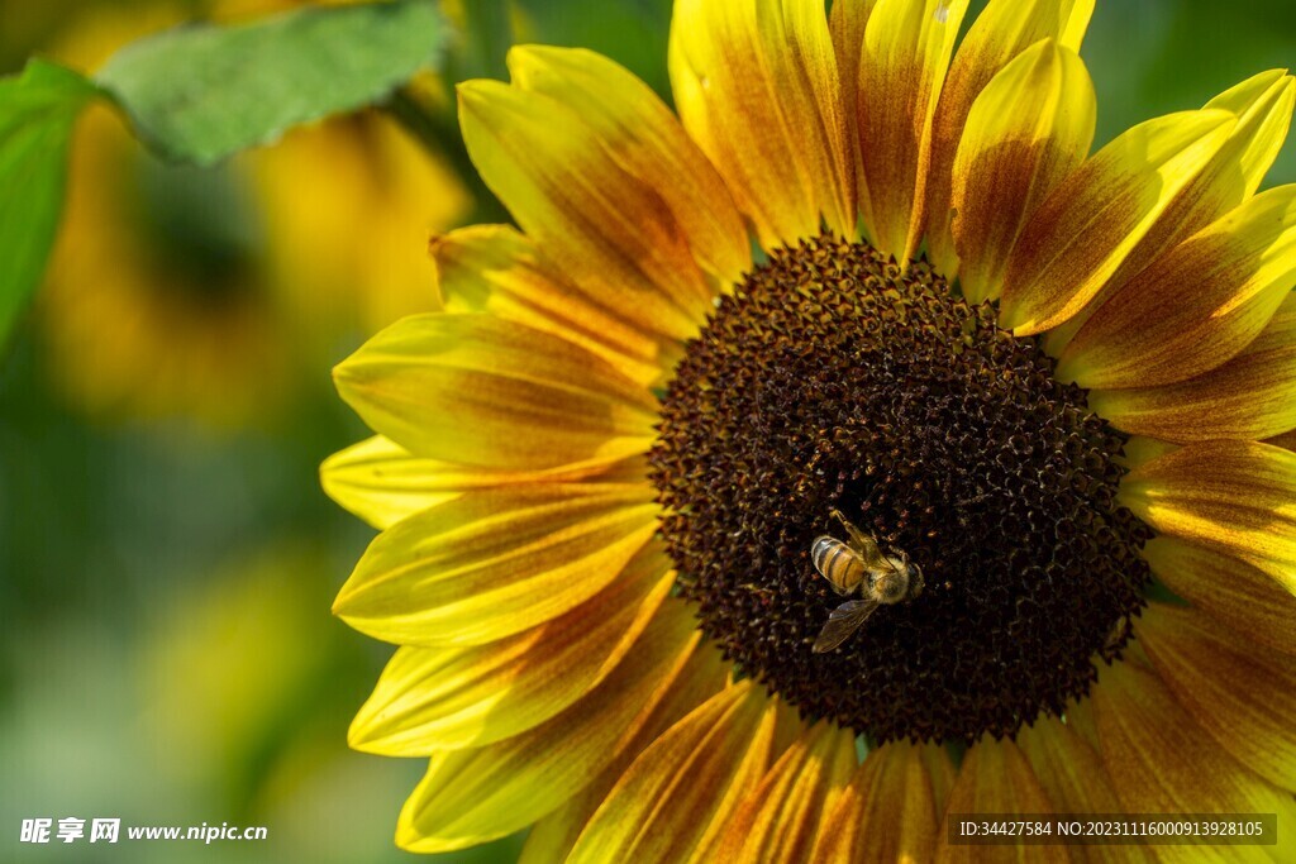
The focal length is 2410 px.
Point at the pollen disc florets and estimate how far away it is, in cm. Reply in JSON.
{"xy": [908, 482], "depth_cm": 28.1}
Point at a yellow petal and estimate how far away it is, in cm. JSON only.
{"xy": [494, 563], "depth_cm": 30.1}
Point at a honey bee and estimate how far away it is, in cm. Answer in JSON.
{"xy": [861, 578], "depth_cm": 27.7}
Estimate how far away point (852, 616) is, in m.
0.282
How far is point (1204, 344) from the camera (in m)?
0.272
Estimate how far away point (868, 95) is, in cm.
28.1
